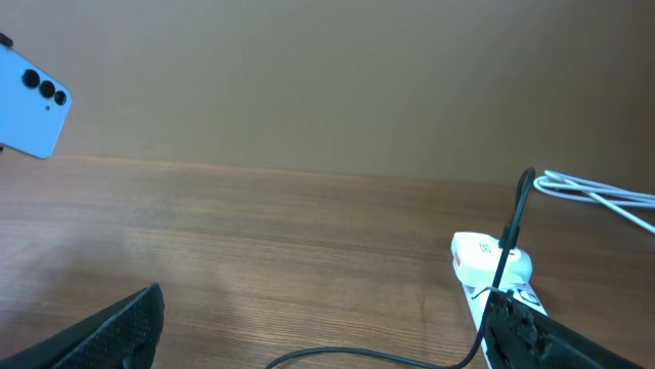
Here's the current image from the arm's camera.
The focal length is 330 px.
[request] Which way must you shift to be aligned with the phone: left or right? Tell me briefly.
[reply] Easy: left.
[request] Give the along-axis distance from the fingertip plane to the phone. Tell me briefly.
[reply] 20.5 centimeters from the fingertips.
